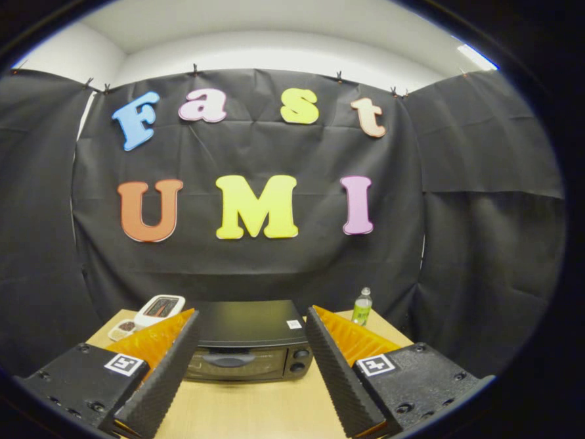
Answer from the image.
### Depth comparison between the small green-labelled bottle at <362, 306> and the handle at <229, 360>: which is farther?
The small green-labelled bottle

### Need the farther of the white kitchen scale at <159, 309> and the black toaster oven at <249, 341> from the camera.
The white kitchen scale

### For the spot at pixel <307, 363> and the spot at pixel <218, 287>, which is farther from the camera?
The spot at pixel <218, 287>

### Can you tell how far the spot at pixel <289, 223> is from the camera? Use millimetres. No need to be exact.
872 millimetres

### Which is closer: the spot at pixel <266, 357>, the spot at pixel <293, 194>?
The spot at pixel <266, 357>

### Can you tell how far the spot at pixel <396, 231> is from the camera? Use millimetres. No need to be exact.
981 millimetres

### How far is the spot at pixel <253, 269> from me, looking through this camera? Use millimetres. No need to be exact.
818 millimetres

